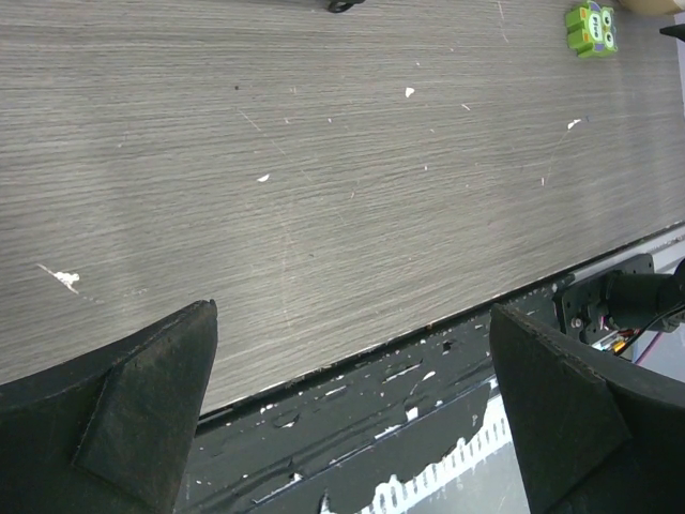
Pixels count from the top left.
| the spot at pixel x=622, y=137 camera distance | 54.9 centimeters |
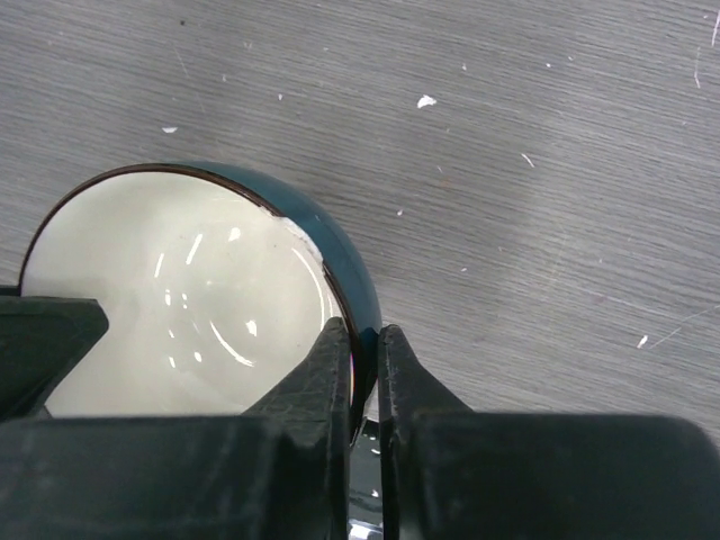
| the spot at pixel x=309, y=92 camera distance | 27.7 centimeters |
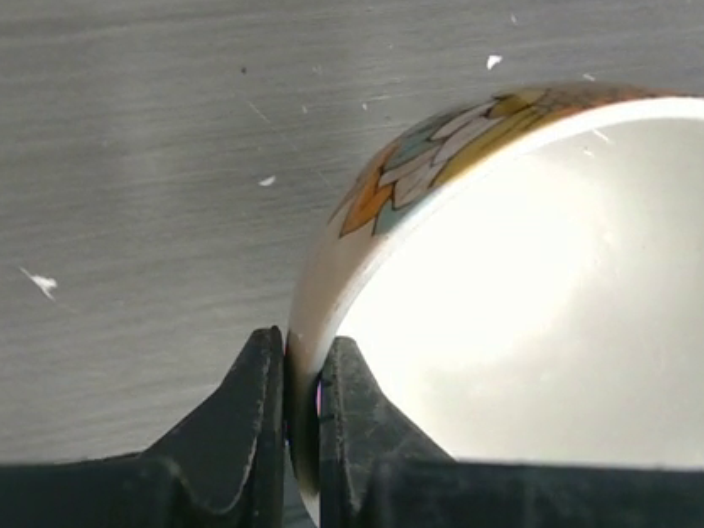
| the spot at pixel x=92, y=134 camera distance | 36.8 centimeters |
